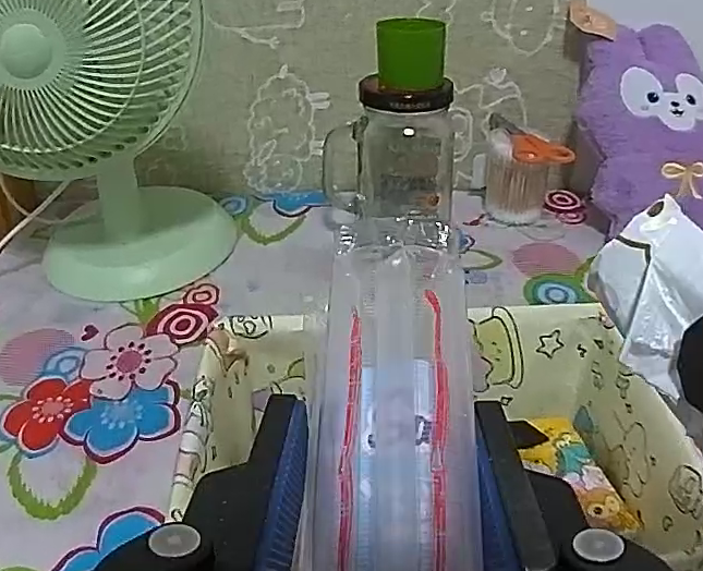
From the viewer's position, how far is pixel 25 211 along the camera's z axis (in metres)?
0.624

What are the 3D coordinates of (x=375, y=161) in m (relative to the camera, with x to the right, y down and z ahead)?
(0.018, -0.091, 0.491)

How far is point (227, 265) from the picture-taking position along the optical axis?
545mm

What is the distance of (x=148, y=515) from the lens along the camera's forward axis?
328 millimetres

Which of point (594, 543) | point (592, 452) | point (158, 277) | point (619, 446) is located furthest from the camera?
point (158, 277)

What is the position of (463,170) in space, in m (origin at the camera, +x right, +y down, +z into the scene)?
(0.110, -0.112, 0.643)

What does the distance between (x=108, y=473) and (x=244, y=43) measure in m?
0.402

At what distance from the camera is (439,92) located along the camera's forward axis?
0.474 meters

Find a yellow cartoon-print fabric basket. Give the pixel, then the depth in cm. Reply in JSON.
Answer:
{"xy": [655, 439], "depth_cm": 25.1}

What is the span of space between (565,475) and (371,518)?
19.8 centimetres

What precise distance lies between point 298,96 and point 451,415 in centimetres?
54.3

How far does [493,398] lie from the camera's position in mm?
328

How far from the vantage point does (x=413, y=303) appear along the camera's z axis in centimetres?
12.2

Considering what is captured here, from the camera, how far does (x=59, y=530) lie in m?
0.317

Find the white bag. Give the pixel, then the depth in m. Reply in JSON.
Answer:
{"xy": [669, 291], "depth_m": 0.127}

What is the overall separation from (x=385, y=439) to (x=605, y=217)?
0.550m

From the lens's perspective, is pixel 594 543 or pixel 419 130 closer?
pixel 594 543

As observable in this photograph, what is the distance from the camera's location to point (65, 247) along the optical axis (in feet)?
1.747
